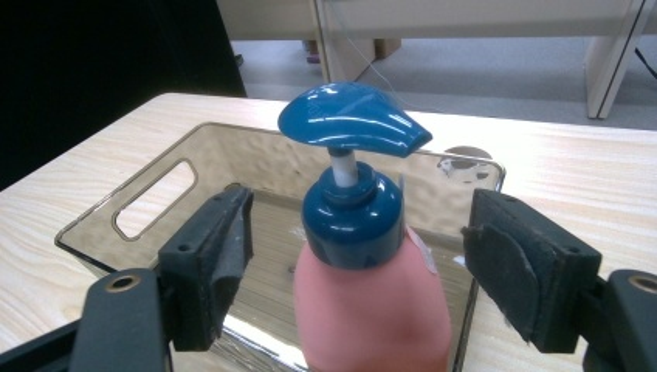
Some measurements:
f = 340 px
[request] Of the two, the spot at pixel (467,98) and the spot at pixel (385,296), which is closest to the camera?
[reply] the spot at pixel (385,296)
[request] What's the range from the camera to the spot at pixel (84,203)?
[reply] ~39.0 cm
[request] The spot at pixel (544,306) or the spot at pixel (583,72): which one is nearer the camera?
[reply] the spot at pixel (544,306)
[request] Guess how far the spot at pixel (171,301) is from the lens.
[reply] ~6.5 cm
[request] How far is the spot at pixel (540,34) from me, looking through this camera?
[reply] ~119.6 cm
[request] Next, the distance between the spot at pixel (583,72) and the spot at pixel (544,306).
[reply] ~196.0 cm
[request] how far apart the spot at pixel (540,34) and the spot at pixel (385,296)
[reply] ~142.7 cm
